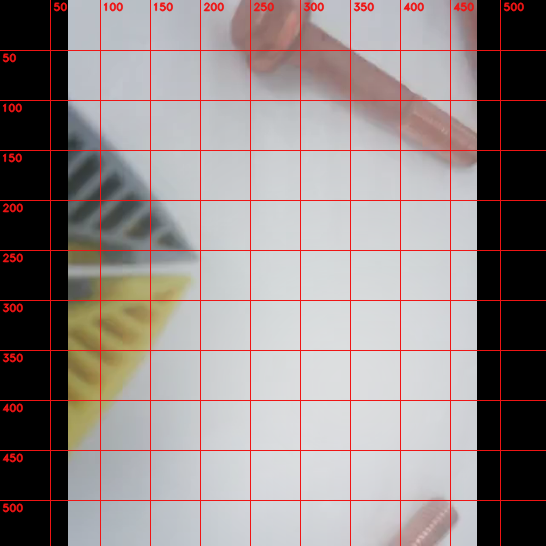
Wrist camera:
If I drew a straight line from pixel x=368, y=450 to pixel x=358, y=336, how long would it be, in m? 0.053 m.
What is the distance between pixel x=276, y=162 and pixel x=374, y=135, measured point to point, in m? 0.048 m.
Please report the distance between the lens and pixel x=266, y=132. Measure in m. 0.147 m.
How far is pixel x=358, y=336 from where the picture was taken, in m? 0.170 m.
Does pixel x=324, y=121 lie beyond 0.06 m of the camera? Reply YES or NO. YES.
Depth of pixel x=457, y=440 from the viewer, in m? 0.176 m.
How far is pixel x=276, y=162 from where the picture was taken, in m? 0.150 m.
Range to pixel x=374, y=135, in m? 0.165 m.
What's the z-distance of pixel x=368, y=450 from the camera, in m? 0.175 m.
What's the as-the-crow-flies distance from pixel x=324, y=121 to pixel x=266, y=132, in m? 0.027 m.
